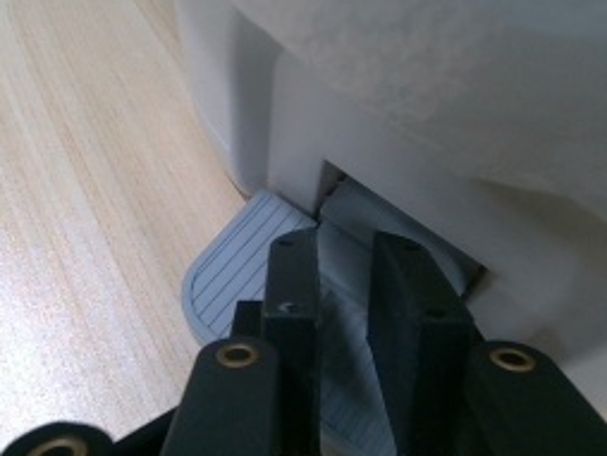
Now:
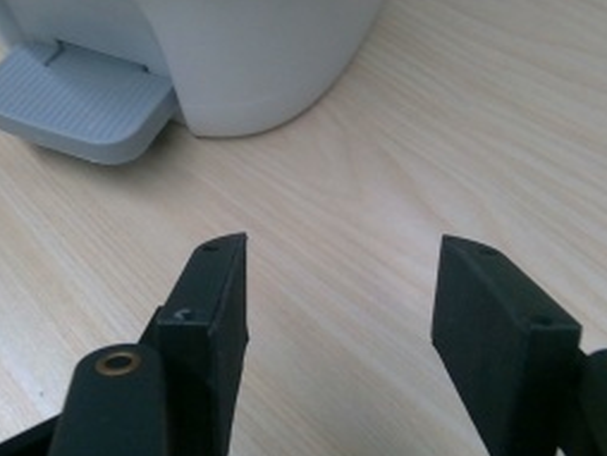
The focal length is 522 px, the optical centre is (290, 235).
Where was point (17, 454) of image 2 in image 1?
on the gripper
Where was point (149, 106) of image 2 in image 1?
hidden
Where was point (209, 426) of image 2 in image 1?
on the gripper
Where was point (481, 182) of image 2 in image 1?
out of view
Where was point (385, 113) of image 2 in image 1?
out of view
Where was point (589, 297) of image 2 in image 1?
out of view
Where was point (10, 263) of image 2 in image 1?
out of view
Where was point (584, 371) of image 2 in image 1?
on the gripper
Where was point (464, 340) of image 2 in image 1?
on the gripper
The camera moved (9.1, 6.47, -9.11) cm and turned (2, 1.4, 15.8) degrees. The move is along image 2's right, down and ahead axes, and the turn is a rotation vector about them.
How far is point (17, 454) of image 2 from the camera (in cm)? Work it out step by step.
In image 1: it moves with the camera, so can't triangulate
Depth ≈ 6.4 cm
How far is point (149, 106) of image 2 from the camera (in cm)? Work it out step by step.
In image 1: hidden, so can't triangulate
Depth ≈ 18.2 cm
